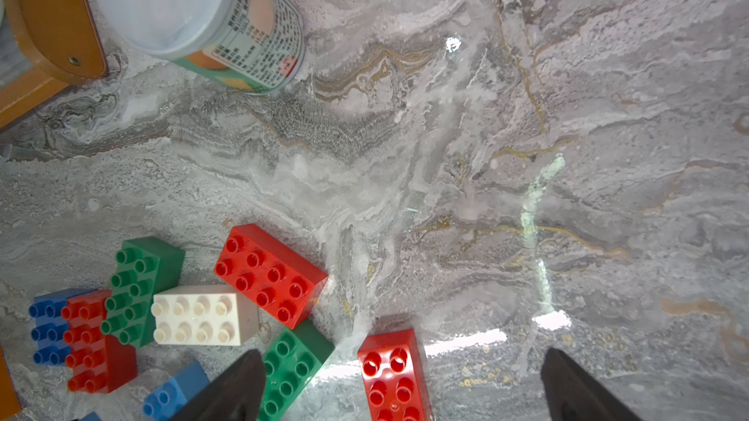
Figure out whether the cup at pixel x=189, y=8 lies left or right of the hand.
left
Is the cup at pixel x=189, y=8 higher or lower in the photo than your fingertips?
higher
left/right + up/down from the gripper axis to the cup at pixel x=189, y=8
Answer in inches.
3.6 in to the left; 4.0 in up
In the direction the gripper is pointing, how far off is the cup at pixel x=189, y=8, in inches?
3.1 in
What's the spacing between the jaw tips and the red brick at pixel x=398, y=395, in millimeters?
82 mm
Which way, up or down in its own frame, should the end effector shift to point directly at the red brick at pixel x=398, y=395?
down
